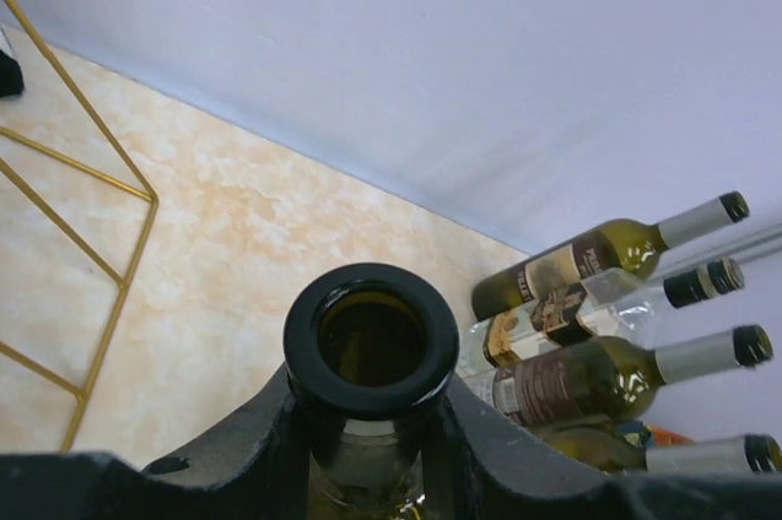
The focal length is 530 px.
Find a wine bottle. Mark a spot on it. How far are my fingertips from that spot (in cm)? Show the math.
Where the fingertips would meet: pixel (368, 363), depth ≈ 14.9 cm
Wine bottle: pixel (625, 244), depth ≈ 51.9 cm
Ahead = object depth - fingertip depth = 51.9 - 14.9 = 37.0 cm
Right of the fingertips ≈ 25.3 cm
Down from the fingertips ≈ -6.8 cm
Straight-line distance = √(ahead² + right² + down²) = √(37.0² + 25.3² + (-6.8)²) = 45.3 cm
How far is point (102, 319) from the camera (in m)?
0.379
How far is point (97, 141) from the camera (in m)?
0.424
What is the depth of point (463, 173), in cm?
64.0
